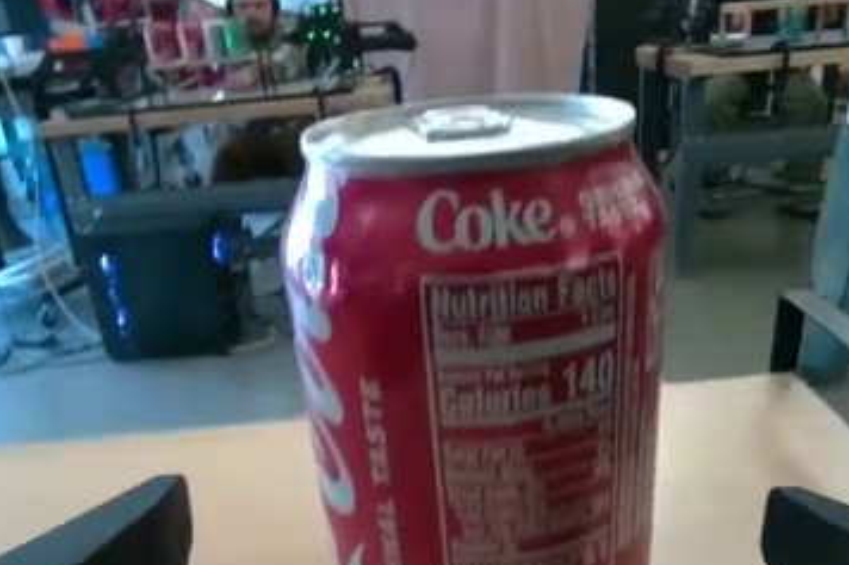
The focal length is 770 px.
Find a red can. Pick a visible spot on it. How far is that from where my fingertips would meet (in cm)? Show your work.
Where the fingertips would meet: at (498, 512), depth ≈ 10.9 cm
Red can: at (473, 251), depth ≈ 10.6 cm
Ahead = object depth - fingertip depth = 10.6 - 10.9 = -0.3 cm
Right of the fingertips ≈ -0.4 cm
Down from the fingertips ≈ -3.6 cm
Total distance = √(ahead² + right² + down²) = √((-0.3)² + (-0.4)² + (-3.6)²) = 3.6 cm
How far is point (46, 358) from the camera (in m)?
2.900
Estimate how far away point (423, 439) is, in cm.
11.8
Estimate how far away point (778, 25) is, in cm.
281.8
